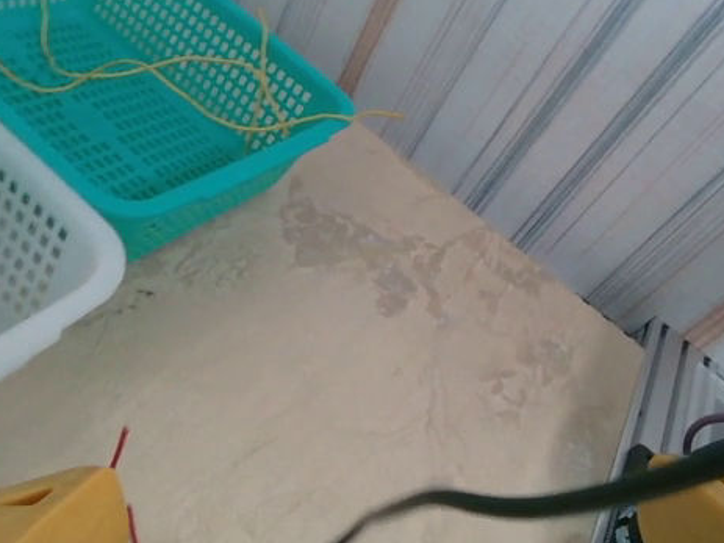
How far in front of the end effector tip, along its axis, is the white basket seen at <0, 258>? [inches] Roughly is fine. 10 inches
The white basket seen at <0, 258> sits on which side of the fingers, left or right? left
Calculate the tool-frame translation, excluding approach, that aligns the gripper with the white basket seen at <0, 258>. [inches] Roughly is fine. left 9 inches, down 3 inches
